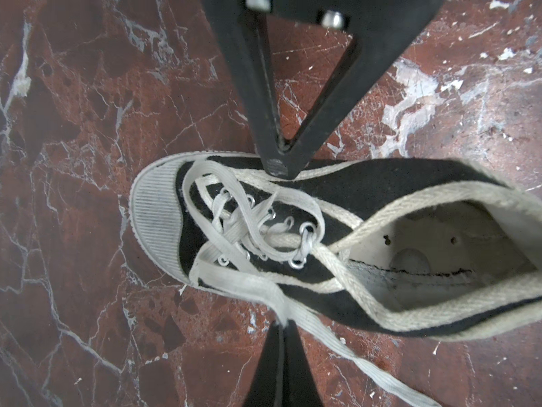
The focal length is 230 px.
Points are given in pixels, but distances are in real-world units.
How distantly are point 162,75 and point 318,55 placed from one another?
0.421 feet

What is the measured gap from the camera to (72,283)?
0.239 m

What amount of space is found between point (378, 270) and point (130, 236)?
0.209 meters

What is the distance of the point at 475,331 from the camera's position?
0.282 ft

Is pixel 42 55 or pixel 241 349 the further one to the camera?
pixel 42 55

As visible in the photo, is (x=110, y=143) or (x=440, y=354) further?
(x=110, y=143)

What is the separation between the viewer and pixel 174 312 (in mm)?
209

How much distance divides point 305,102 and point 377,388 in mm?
204

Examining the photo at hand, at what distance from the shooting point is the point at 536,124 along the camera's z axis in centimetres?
12.9

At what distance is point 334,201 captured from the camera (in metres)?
0.105

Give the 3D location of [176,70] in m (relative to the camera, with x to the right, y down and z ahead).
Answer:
(-0.076, -0.101, 0.191)

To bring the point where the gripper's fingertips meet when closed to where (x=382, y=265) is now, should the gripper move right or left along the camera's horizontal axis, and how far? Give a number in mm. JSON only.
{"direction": "right", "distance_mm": 64}

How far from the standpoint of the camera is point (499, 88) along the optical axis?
13.2cm

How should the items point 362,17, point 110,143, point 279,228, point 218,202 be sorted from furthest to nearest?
point 110,143 → point 218,202 → point 279,228 → point 362,17

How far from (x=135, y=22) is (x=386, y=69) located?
225mm

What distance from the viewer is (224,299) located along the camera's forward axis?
0.194 metres

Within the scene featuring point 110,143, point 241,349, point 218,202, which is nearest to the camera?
point 218,202

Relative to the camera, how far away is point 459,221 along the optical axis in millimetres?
119

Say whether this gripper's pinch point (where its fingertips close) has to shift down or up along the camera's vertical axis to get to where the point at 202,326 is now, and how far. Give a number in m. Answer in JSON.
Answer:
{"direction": "down", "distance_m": 0.049}

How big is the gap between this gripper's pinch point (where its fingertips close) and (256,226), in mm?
48

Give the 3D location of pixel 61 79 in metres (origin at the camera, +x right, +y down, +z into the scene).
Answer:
(-0.193, -0.107, 0.223)

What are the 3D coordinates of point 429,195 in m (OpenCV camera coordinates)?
(0.064, -0.003, 0.089)

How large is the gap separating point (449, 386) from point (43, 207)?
1.245 feet

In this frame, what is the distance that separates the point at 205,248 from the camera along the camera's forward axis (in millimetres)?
151

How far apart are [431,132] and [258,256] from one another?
0.441 ft

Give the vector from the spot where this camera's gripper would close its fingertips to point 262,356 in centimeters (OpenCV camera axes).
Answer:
(-0.8, -0.5, -2.1)

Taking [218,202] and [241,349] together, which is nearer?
[218,202]
